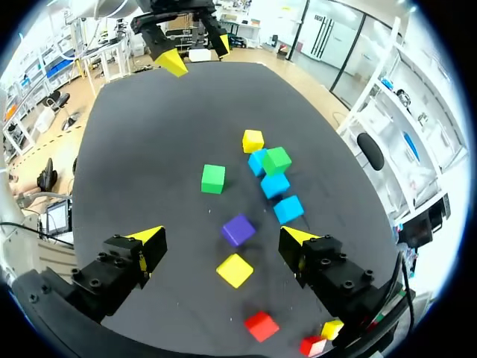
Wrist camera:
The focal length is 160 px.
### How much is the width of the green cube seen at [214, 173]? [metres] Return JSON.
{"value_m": 0.030}

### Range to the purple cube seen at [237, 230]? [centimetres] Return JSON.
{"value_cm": 18.0}

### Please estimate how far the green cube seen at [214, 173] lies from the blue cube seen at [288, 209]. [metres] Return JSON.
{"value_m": 0.116}

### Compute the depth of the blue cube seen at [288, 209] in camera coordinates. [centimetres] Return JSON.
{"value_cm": 20.5}

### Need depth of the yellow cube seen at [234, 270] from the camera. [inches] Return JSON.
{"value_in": 6.0}

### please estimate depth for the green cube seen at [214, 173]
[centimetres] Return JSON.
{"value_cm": 21.6}

